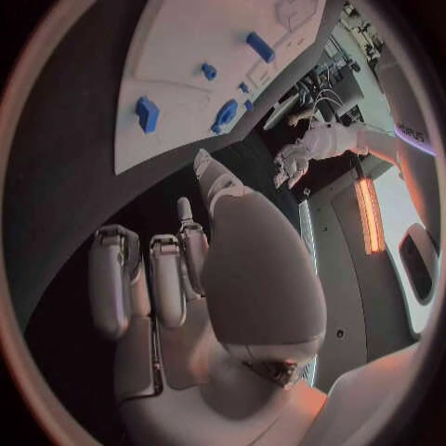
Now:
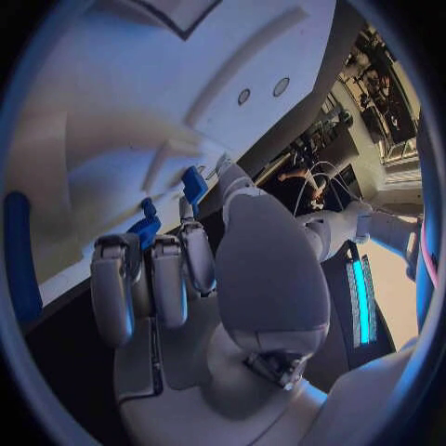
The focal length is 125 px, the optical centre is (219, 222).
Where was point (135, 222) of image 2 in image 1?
[230, 98]
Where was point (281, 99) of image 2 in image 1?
[299, 47]
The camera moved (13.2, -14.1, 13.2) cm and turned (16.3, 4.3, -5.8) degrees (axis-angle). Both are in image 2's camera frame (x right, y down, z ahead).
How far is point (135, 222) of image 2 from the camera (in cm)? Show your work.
Same point in image 1: (230, 98)
Lens distortion: too large to triangulate
Depth by eye ≈ 14.0 cm
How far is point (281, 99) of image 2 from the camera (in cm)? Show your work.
Same point in image 1: (299, 47)
Lens distortion: too large to triangulate
Depth by eye ≈ 11.2 cm
